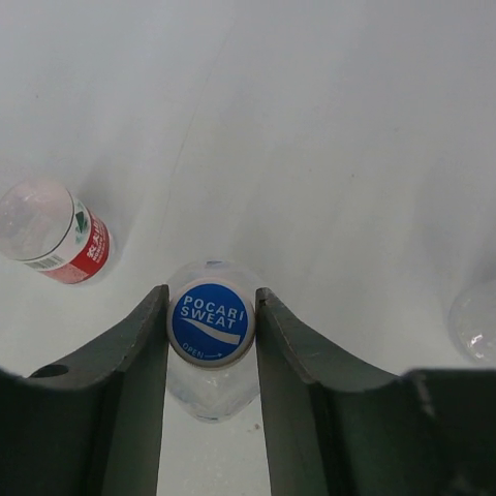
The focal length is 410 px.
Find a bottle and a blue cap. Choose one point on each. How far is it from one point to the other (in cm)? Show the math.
Bottle: pixel (29, 219), depth: about 24.8 cm
Blue cap: pixel (210, 326), depth: about 12.9 cm
Gap across the image: about 12.1 cm
Depth gap = 24.8 - 12.9 = 11.9 cm
Straight-line distance = sqrt(gap across the image^2 + depth gap^2) = sqrt(12.1^2 + 11.9^2) = 17.0 cm
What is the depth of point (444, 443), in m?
0.032
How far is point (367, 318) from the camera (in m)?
0.308
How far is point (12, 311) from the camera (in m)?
0.355
